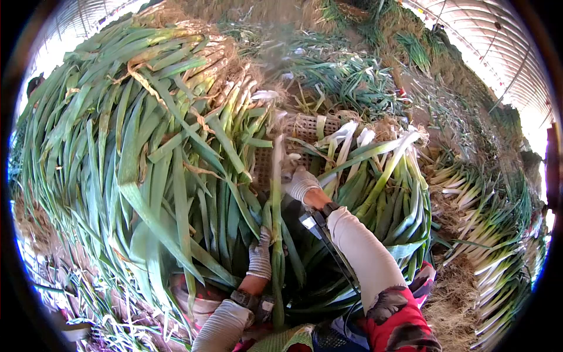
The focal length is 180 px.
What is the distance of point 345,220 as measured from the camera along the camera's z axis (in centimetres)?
35.4

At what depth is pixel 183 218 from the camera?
1.021 ft

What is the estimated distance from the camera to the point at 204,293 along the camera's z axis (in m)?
0.293

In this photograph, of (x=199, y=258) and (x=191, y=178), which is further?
(x=191, y=178)

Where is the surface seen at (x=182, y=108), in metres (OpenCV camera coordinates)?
(-0.269, -0.158, 0.401)

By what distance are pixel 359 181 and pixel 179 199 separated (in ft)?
1.667

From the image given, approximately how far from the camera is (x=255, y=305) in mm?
303

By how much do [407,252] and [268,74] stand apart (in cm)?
139.6

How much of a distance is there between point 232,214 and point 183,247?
6.13 inches

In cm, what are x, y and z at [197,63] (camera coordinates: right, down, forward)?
(-17.0, -20.8, 28.1)

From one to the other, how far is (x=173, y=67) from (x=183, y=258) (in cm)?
36.6

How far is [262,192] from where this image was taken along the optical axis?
592 millimetres

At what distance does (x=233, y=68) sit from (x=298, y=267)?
734 mm

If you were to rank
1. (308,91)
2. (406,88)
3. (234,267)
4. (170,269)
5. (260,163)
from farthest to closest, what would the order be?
(406,88), (308,91), (260,163), (234,267), (170,269)

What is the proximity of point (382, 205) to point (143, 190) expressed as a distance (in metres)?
0.606

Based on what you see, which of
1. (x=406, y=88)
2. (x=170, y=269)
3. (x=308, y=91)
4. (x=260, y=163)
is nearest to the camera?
(x=170, y=269)

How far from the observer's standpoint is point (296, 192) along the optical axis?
1.456 ft

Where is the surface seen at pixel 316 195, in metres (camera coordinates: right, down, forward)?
(0.076, 0.062, 0.413)

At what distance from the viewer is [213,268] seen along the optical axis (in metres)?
0.323

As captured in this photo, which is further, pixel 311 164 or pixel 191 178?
pixel 311 164

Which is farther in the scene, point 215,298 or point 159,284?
point 215,298

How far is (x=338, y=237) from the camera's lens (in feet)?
1.165

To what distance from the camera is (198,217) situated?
1.222 ft
